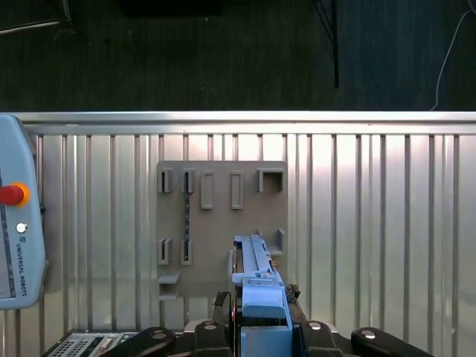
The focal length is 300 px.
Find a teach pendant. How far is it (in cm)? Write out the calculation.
Pixel: (15, 224)
Edge pixels: (23, 127), (23, 308)
Size in the image = 308 - 127 = 181 px
True size: about 27.3 cm
Distance = focal length * true size / size in the image = 300 * 27.3 / 181 = 45.2 cm
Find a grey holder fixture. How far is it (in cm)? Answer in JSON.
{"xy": [216, 224], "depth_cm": 46.4}
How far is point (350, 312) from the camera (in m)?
0.476
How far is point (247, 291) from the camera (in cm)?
12.9
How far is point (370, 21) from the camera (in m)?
1.278
